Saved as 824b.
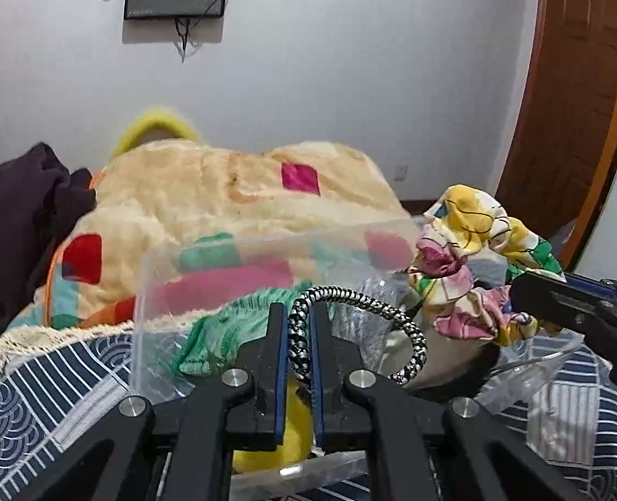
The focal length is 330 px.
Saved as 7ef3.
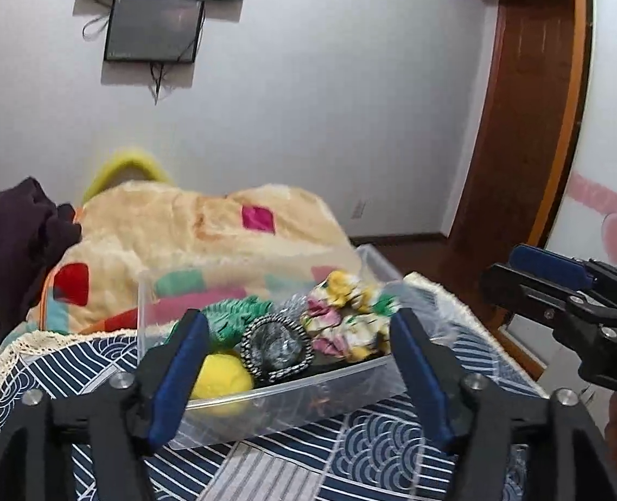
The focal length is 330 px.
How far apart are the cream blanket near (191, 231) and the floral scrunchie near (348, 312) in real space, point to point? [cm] 52.7 centimetres
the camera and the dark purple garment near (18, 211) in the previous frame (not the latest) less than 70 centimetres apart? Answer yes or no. yes
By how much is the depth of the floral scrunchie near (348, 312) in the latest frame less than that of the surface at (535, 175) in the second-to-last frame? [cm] 148.6 centimetres
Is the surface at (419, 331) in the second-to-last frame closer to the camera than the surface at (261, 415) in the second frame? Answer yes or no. yes
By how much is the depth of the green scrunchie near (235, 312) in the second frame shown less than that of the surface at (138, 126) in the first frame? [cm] 91.2 centimetres
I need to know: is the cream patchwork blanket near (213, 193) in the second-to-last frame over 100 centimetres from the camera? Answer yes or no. no
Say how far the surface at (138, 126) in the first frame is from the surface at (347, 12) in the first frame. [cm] 105.1 centimetres
